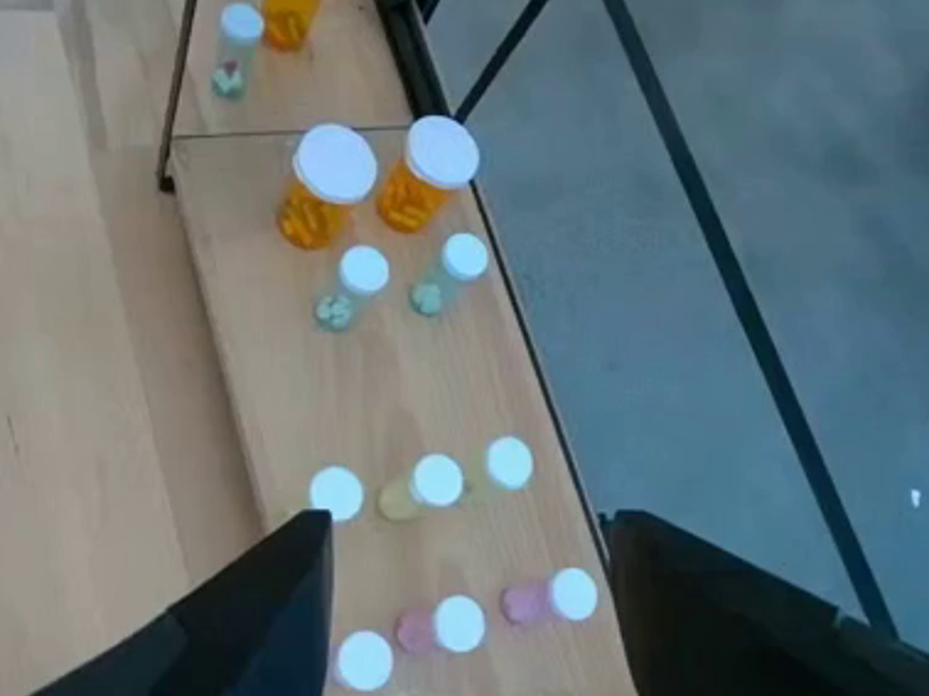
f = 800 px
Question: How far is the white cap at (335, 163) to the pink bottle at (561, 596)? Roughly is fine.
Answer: They're about 26 cm apart.

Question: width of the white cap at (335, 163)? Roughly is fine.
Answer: 4 cm

